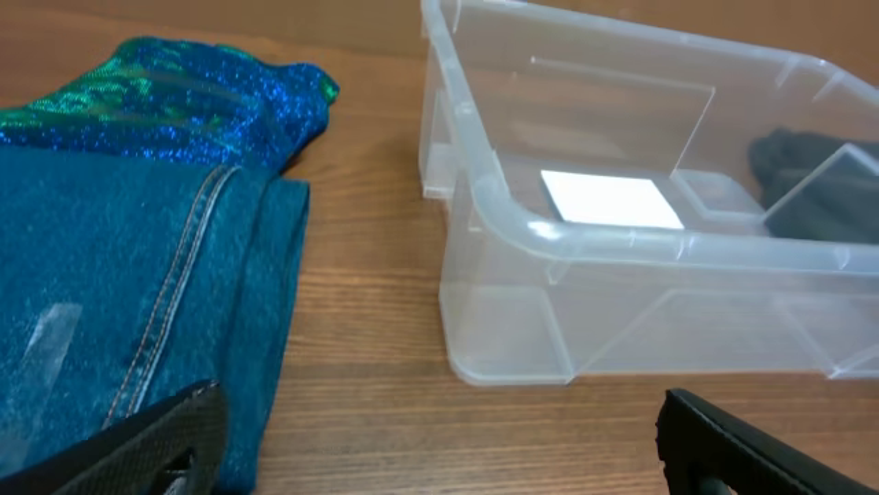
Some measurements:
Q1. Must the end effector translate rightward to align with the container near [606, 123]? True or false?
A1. True

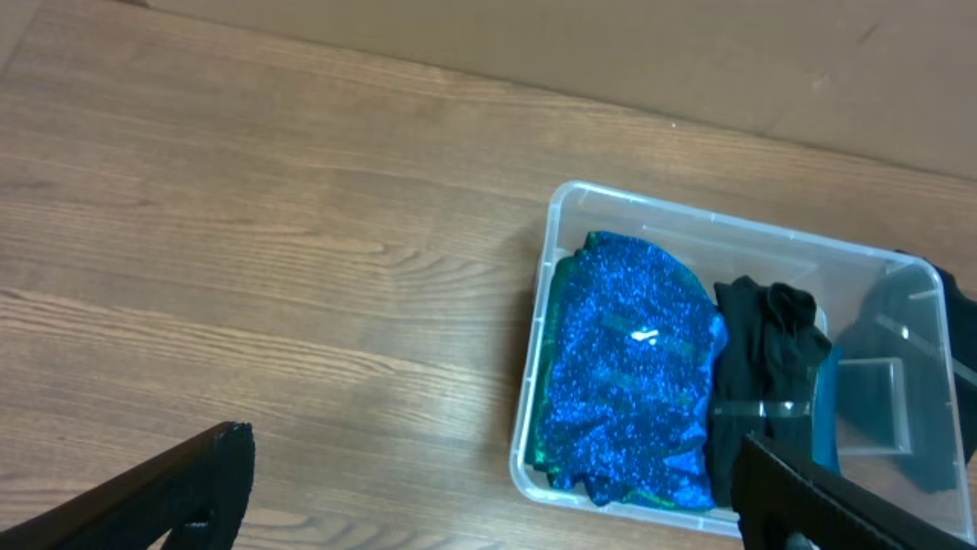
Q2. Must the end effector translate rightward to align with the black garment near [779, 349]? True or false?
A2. True

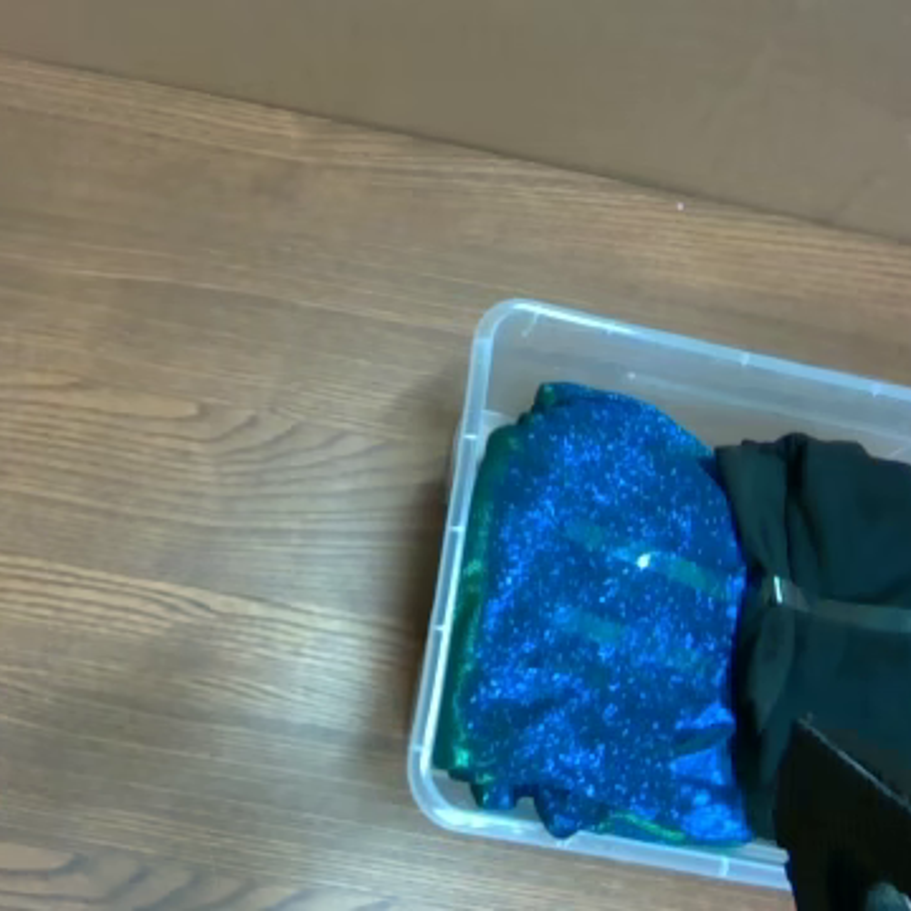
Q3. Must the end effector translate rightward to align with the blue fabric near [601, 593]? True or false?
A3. True

